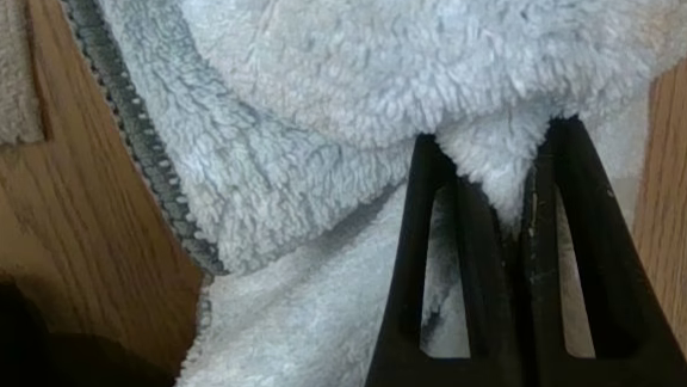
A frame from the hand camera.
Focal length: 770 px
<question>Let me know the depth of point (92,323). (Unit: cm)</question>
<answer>57.0 cm.</answer>
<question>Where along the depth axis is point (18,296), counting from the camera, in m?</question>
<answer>0.550 m.</answer>
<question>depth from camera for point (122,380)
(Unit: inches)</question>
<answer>22.6 in.</answer>
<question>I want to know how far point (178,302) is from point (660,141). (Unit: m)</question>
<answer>0.339 m.</answer>
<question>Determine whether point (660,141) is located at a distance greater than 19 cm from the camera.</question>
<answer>Yes.</answer>
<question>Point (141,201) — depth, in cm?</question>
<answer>51.9 cm.</answer>
